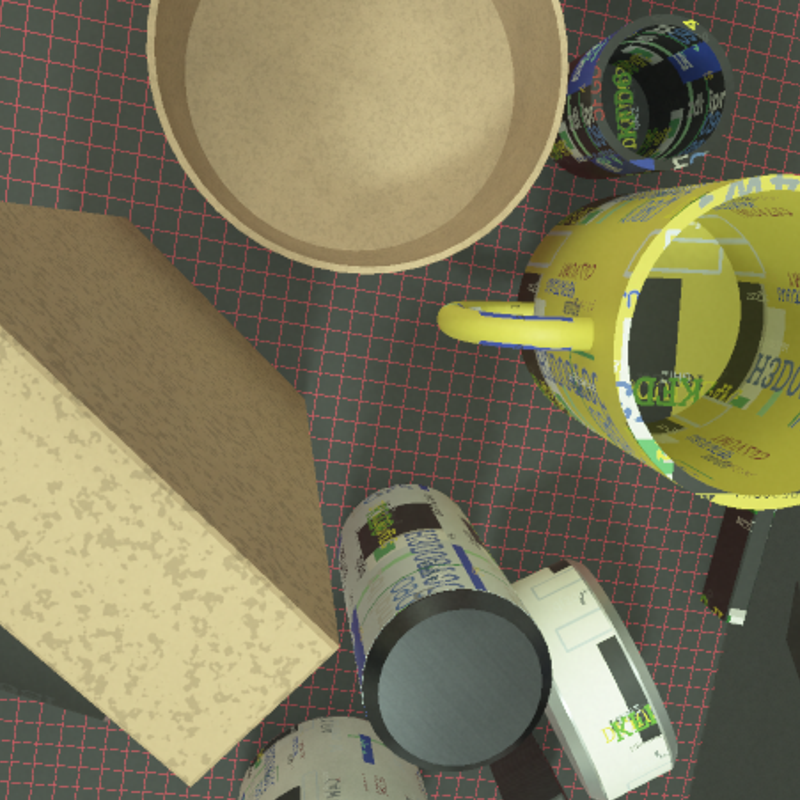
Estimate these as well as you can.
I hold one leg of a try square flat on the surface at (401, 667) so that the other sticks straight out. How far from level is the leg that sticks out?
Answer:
Roughly 90°
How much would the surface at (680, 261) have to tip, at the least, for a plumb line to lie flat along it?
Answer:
Roughly 90°
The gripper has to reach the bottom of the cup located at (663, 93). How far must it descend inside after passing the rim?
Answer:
Roughly 6.8 centimetres
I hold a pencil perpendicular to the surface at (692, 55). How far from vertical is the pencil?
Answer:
Roughly 89°
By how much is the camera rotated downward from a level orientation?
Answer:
Roughly 79°
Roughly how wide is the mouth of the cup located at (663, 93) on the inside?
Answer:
Roughly 4.1 centimetres
